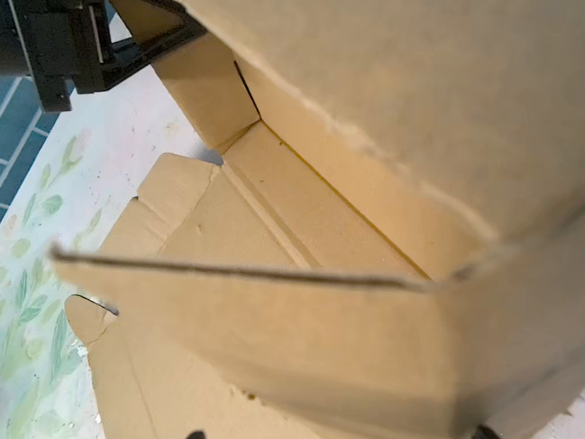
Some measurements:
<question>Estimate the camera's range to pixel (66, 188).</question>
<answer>Roughly 52.1 centimetres.</answer>
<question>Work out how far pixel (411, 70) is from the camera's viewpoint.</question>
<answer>Roughly 5.2 centimetres.</answer>
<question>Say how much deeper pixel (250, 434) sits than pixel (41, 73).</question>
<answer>Roughly 3.9 centimetres.</answer>
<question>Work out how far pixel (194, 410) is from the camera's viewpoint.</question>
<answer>Roughly 27.7 centimetres.</answer>
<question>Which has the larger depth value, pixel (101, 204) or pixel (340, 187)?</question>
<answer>Pixel (101, 204).</answer>
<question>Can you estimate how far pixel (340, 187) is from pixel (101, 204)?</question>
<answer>Roughly 31.3 centimetres.</answer>
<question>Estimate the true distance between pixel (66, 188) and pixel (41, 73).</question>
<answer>Roughly 35.5 centimetres.</answer>
